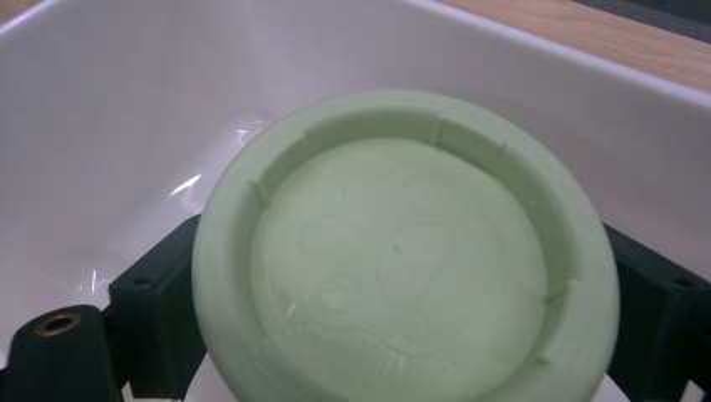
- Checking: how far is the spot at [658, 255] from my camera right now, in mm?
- About 69 mm from the camera.
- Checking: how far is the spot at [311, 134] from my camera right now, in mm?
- About 79 mm from the camera.
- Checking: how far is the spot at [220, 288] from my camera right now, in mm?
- About 62 mm from the camera.
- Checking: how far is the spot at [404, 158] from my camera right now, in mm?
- About 82 mm from the camera.
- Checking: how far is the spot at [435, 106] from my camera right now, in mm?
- About 80 mm from the camera.
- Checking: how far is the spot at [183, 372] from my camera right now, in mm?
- About 66 mm from the camera.
